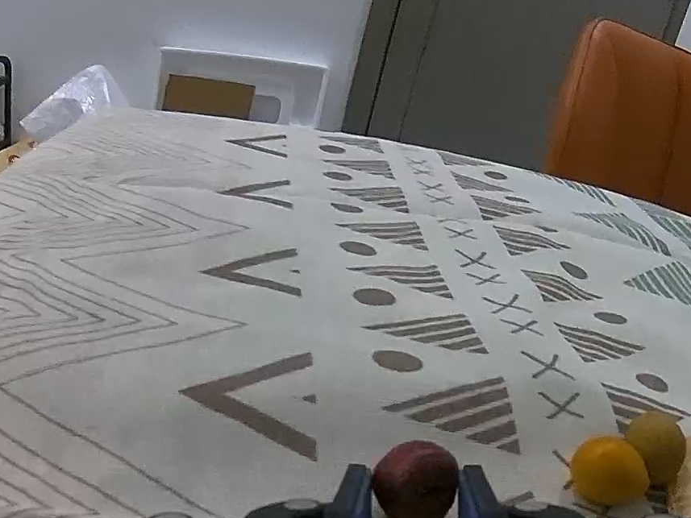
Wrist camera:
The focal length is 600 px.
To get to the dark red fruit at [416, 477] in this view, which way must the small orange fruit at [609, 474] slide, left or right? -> left
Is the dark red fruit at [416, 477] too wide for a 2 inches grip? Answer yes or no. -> no
